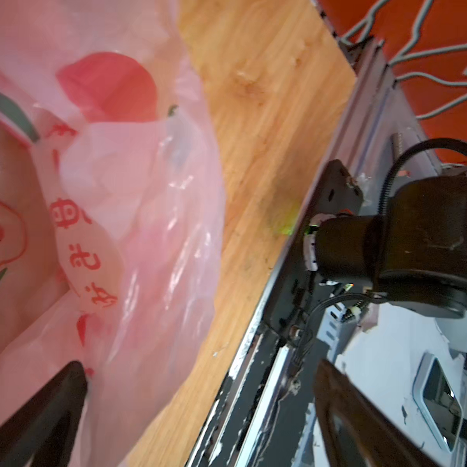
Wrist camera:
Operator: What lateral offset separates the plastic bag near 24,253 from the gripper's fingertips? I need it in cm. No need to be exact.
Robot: 10 cm left.
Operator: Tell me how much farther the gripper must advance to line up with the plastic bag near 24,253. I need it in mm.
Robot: 69 mm.
